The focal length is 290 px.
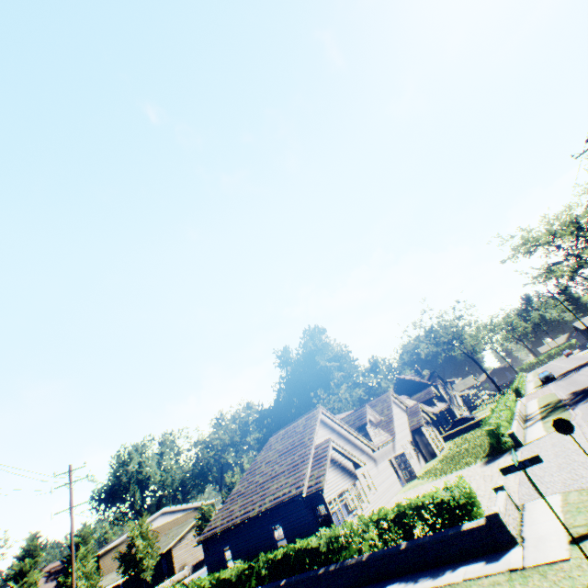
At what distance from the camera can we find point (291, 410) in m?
72.2

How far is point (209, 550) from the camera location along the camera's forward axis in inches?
804

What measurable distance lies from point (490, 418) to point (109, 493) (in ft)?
282

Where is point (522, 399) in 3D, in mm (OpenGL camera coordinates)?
(32421, -14939, -41750)

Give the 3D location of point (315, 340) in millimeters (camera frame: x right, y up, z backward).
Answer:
(5769, -12398, -78562)

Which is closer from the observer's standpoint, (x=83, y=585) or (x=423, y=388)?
(x=83, y=585)

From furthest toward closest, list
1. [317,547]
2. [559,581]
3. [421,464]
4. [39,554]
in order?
[39,554]
[421,464]
[317,547]
[559,581]

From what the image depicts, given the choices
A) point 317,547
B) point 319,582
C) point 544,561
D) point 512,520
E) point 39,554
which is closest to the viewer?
point 544,561

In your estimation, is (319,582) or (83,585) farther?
(83,585)

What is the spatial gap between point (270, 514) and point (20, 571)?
56.3 m

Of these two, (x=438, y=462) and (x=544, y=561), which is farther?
(x=438, y=462)

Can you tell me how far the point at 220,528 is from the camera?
19859mm

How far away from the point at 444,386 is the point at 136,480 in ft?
229

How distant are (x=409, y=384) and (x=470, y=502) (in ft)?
154

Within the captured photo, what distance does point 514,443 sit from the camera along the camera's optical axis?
19031mm

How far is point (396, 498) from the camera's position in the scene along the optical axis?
22.0 metres

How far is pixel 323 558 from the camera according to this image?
12930mm

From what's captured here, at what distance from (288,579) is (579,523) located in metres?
11.6

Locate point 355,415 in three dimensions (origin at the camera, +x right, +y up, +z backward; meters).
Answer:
(5.86, -11.68, -28.20)

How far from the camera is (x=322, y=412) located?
2266 centimetres

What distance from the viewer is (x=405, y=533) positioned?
11.2 metres

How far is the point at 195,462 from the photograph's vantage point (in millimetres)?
71688

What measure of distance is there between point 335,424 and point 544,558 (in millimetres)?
16627
